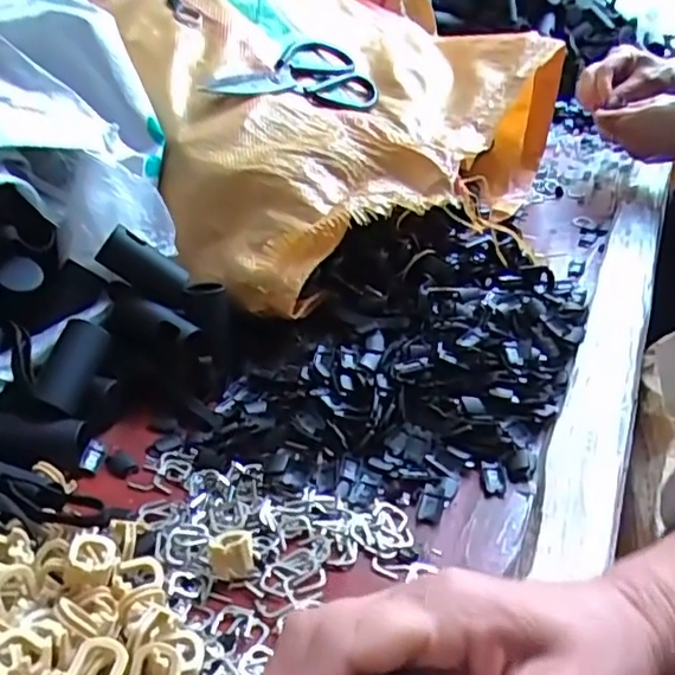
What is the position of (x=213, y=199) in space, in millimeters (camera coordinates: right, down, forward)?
(-98, -109, 550)

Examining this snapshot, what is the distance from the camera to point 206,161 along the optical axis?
56.1cm

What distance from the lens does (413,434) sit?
0.439 metres

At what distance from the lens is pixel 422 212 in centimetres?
56.0

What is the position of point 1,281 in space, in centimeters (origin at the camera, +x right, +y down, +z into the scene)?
(-22.0, -3.7, 45.5)

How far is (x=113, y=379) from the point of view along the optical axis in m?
0.470

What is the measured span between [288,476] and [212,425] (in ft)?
0.259

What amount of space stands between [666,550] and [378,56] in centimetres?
64.9

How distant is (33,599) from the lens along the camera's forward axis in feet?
1.076

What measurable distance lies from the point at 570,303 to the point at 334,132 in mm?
246

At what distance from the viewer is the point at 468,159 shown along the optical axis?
0.636 meters

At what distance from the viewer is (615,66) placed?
806 millimetres

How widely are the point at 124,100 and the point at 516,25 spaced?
0.768 meters

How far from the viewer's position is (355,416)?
433mm

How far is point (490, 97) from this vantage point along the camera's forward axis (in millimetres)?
704

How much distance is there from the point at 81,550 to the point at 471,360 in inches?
10.63

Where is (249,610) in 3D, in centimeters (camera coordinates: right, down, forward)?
(-4.4, 13.6, 34.5)

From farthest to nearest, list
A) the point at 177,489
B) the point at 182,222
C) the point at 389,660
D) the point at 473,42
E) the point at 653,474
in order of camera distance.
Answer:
1. the point at 473,42
2. the point at 182,222
3. the point at 653,474
4. the point at 177,489
5. the point at 389,660

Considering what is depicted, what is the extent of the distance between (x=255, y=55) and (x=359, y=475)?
16.95 inches

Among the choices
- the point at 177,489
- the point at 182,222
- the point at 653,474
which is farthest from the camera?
the point at 182,222

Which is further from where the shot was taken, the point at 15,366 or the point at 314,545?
the point at 15,366

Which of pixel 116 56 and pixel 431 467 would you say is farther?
pixel 116 56

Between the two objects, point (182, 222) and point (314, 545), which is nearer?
point (314, 545)
